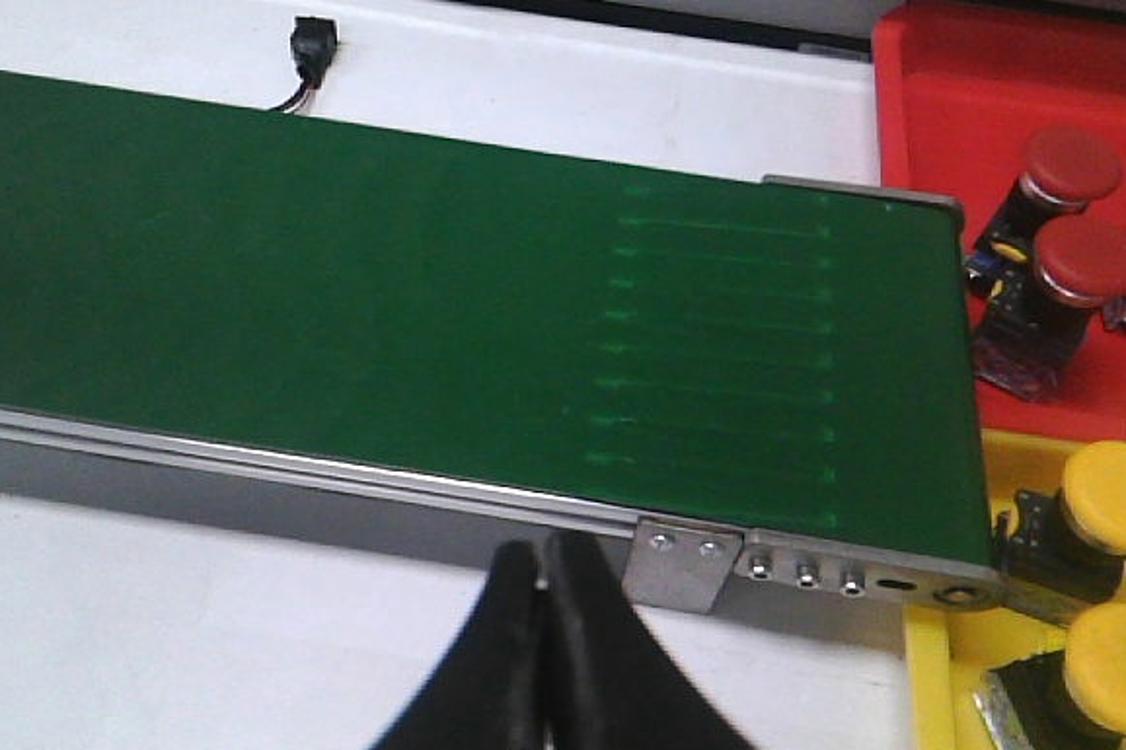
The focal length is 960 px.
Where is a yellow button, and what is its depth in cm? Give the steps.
Position in the image: (1113, 480)
Endpoints: (1115, 441), (1115, 552)
Span in the image = 552 - 441 = 111 px
Actual span ≈ 3.6 cm
Distance = focal length × actual span / span in the image = 960 × 3.6 / 111 = 31.1 cm
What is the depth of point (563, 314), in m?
0.339
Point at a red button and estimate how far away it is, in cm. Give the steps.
Position in the image: (1070, 160)
Endpoints: (1025, 163), (1119, 163)
Span in the image = 1119 - 1025 = 94 px
Actual span ≈ 3.5 cm
Distance = focal length × actual span / span in the image = 960 × 3.5 / 94 = 35.7 cm
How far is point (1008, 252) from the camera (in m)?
0.403
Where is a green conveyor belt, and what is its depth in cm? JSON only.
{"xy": [713, 349], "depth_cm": 33.3}
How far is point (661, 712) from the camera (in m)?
0.075
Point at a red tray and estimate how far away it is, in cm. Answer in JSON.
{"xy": [969, 76], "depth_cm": 51.0}
